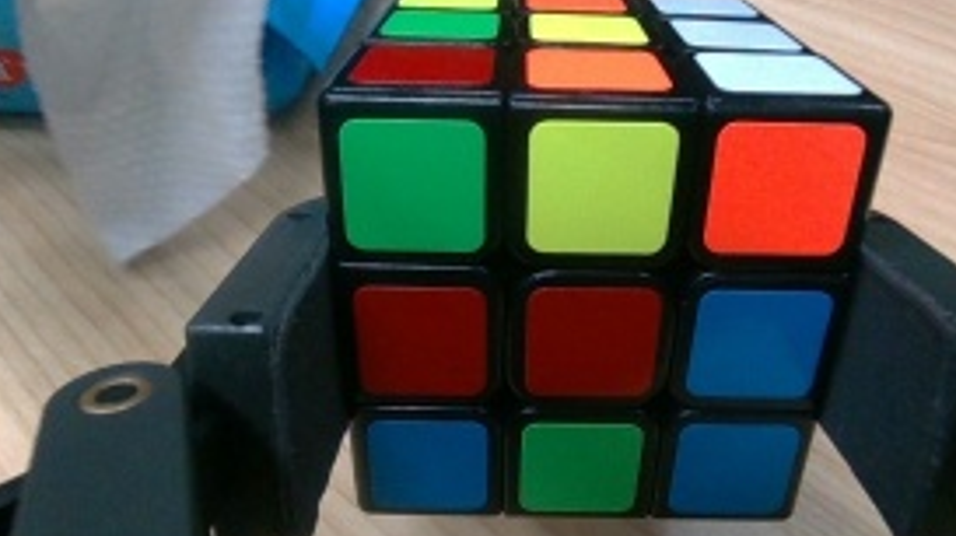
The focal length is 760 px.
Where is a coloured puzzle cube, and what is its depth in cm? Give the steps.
Pixel: (607, 152)
Edge pixels: (335, 249), (853, 256)
Size in the image = sqrt((853 - 335)^2 + (256 - 249)^2) = 518 px
Actual size ≈ 5.1 cm
Distance from the camera = focal length * actual size / size in the image = 760 * 5.1 / 518 = 7.5 cm
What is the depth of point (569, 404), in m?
0.082
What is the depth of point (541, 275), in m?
0.075
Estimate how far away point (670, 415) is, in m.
0.084
